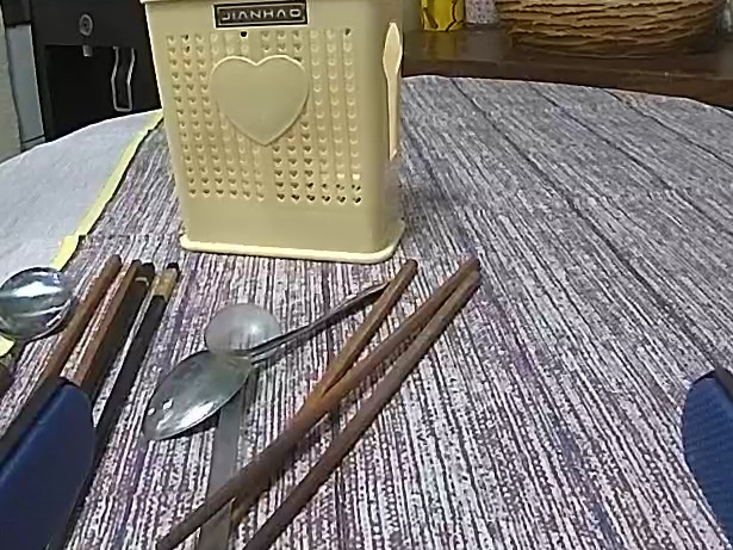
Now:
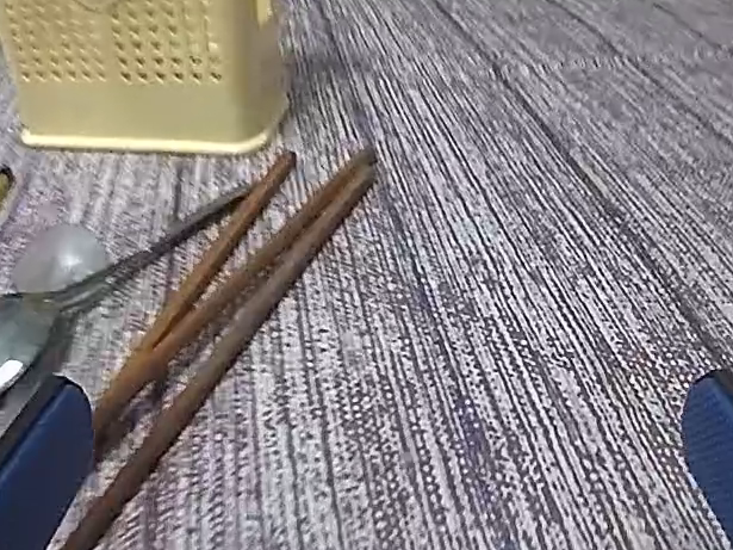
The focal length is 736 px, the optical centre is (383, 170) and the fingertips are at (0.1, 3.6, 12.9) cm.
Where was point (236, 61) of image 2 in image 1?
[373, 189]
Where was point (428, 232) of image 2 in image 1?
[525, 317]
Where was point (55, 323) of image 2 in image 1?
[246, 373]
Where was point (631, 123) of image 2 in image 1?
[677, 240]
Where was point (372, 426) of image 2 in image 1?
[495, 437]
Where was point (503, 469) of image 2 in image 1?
[589, 461]
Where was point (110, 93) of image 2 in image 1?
[264, 210]
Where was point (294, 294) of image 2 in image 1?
[429, 357]
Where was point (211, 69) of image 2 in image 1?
[353, 194]
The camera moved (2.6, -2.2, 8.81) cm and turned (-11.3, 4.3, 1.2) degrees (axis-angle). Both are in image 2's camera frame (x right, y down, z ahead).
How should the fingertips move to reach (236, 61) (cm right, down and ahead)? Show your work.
Same point in image 1: (373, 189)
Lens distortion: small
Corrected for the turn = (373, 189) rotated by (11.3, -4.3, -1.2) degrees = (316, 43)
Disparity in x = 316 - 236 = 80 px
Pixels from centre = 316 - 383 = -67 px
Depth = (focal length * move right - pixels from centre * move ahead) / disparity = (736 * 2.6 - (-67) * 8.81) / 80 = (1913.6 - (-590.27)) / 80 = 2503.87 / 80 = 31.3 cm
Right of the camera ≈ -6.4 cm
Down from the camera ≈ -4.7 cm
From the fingertips = (right, down, depth) - fingertips = (-6.4, -4.7, 31.3) - (0.1, 3.6, 12.9) = (-6.5, -8.3, 18.4) cm
Between the fingers? no
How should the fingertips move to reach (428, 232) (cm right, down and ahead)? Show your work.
Same point in image 1: (525, 317)
Lens distortion: too large to triangulate
Depth ≈ 26.7 cm
Right of the camera = (x - centre x) * depth / focal length = (428 - 383) * 26.7 / 736 = 1.6 cm
Down from the camera = (y - centre y) * depth / focal length = (232 - 170) * 26.7 / 736 = 2.2 cm
From the fingertips = (right, down, depth) - fingertips = (1.6, 2.2, 26.7) - (0.1, 3.6, 12.9) = (1.5, -1.4, 13.8) cm
Between the fingers? no
